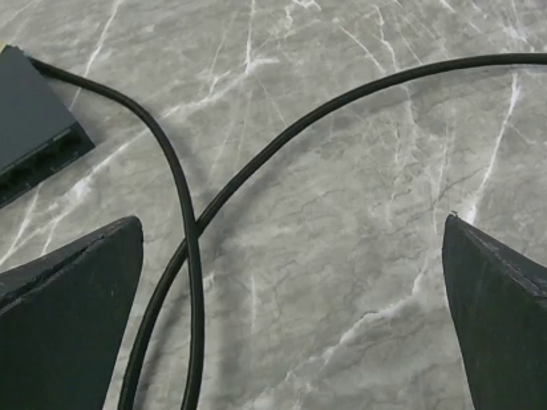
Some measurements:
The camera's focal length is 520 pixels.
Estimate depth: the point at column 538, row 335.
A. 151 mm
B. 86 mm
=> B
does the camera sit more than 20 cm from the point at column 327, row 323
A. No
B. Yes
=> B
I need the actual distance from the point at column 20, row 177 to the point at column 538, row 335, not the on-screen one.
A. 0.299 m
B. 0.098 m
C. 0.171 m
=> A
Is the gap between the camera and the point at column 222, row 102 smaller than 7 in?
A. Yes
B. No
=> B
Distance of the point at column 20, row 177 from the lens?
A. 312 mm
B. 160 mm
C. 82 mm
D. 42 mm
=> A
